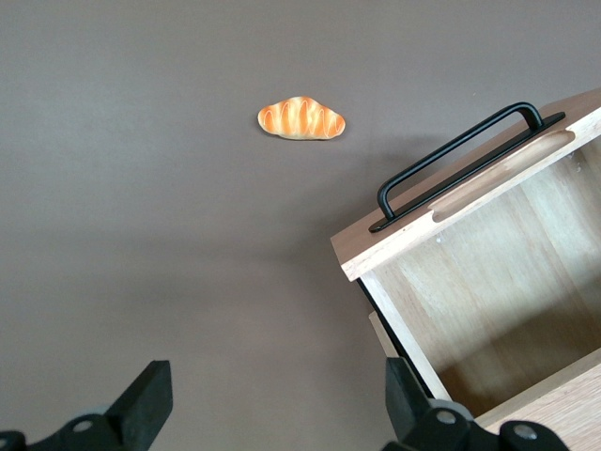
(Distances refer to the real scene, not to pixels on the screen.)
Question: How distant is the spot at (154, 329) from the spot at (30, 224)? Tell me briefly.
Answer: Approximately 27.1 cm.

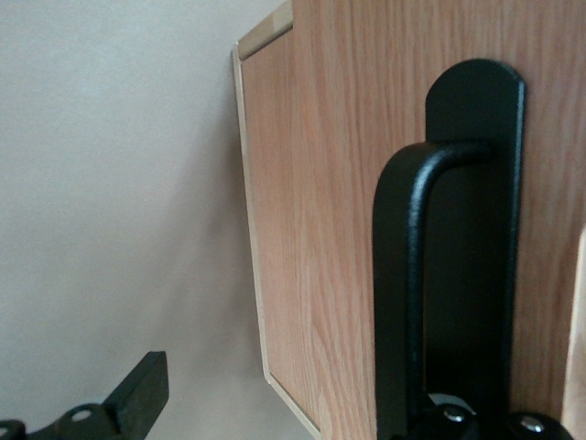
Question: How distant is the spot at (211, 253) from the spot at (71, 26)? Tell me briefly.
Answer: Approximately 20.4 cm.

